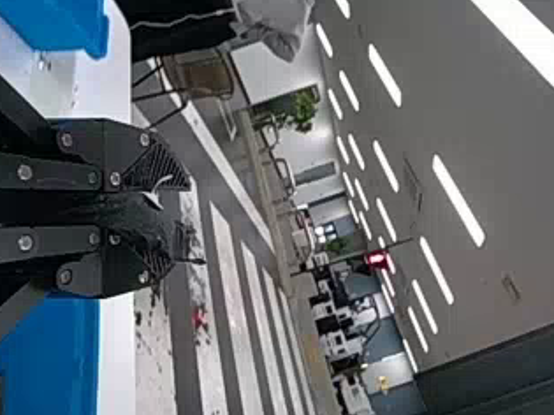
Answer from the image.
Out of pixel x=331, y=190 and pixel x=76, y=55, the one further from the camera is pixel x=331, y=190.
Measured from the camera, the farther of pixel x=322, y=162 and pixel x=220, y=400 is pixel x=322, y=162.
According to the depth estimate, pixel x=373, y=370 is 883 cm from the camera.
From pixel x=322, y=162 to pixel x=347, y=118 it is 105 cm.
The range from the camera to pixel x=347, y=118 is 720 cm.
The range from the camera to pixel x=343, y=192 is 772 cm.
